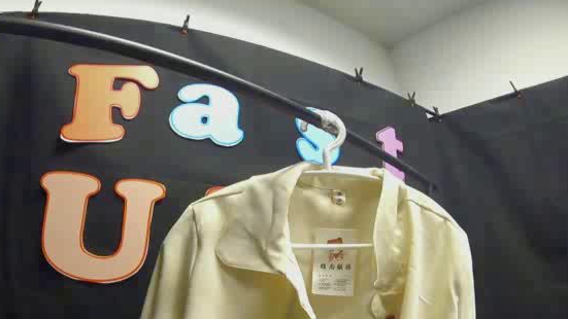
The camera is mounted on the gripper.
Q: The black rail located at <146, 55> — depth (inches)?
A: Approximately 10.2 in
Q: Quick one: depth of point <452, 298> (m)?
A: Approximately 0.315 m
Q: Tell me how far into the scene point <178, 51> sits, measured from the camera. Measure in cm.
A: Approximately 100.9 cm
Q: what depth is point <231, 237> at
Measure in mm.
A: Approximately 349 mm
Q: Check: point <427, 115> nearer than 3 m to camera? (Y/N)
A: Y
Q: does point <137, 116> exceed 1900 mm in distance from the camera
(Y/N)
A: N
